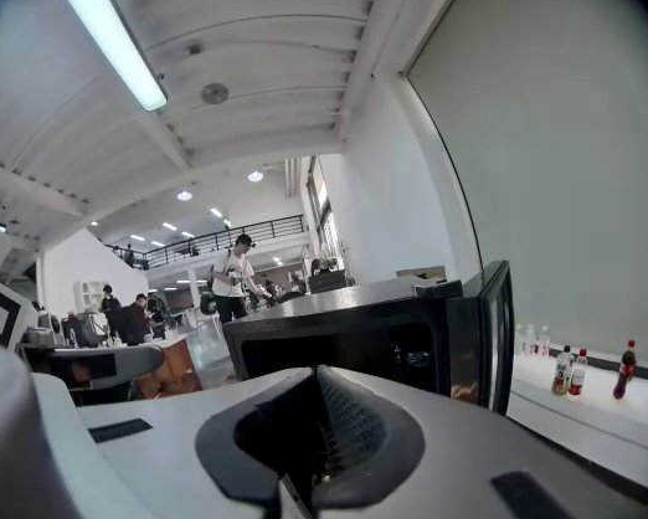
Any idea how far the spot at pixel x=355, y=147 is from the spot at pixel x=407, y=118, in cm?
106.8 cm

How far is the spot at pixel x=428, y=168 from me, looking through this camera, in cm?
124.0 cm

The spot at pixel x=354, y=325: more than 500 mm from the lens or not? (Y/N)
N

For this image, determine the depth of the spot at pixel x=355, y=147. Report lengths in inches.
89.2 in

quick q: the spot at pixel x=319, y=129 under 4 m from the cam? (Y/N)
Y

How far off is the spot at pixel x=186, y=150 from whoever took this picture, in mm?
2012 mm

